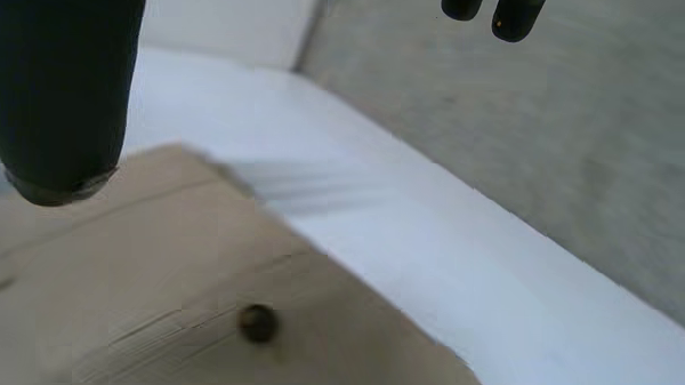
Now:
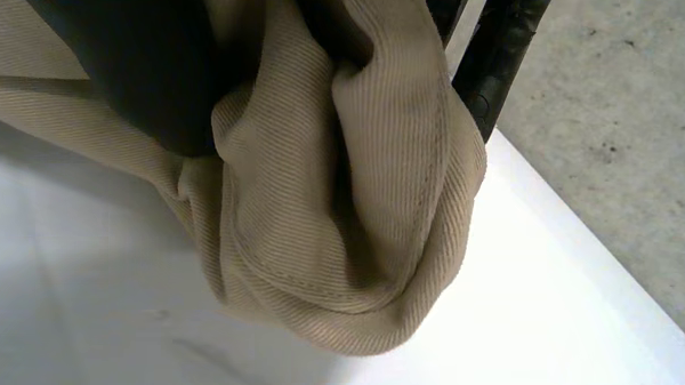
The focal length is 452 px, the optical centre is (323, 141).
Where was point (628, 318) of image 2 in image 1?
out of view
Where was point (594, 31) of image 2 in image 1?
[676, 170]
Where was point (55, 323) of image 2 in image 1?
out of view
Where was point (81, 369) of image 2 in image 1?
out of view
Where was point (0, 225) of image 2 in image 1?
out of view
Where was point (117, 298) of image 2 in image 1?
out of view
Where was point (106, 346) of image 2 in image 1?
out of view
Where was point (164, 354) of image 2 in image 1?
out of view
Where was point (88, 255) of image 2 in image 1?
out of view
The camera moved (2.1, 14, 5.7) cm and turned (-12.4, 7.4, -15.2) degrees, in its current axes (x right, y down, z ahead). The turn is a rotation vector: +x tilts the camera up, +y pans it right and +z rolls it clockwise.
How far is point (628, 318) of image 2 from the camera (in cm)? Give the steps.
In image 1: out of view, so can't triangulate
Depth ≈ 35.8 cm
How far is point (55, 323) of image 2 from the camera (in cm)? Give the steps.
In image 1: out of view, so can't triangulate
Depth ≈ 9.5 cm
